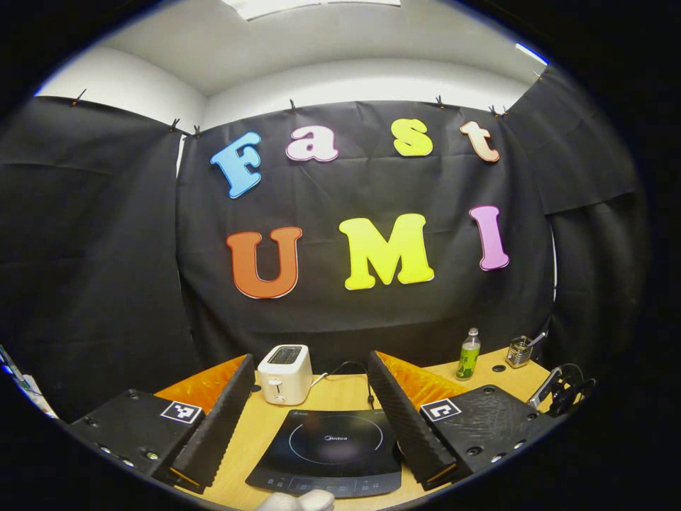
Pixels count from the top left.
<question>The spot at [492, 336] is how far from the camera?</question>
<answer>30.1 in</answer>
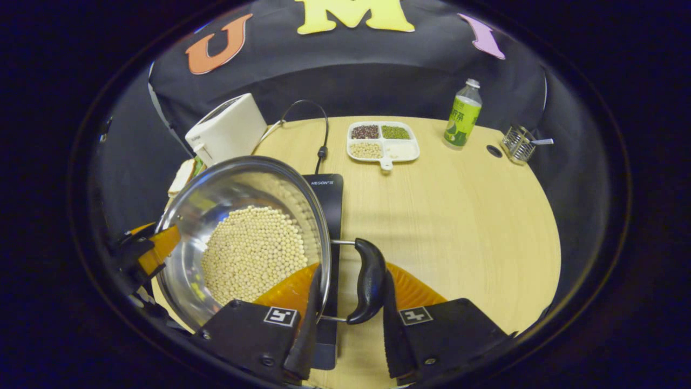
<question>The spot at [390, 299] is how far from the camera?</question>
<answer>3.3 in</answer>
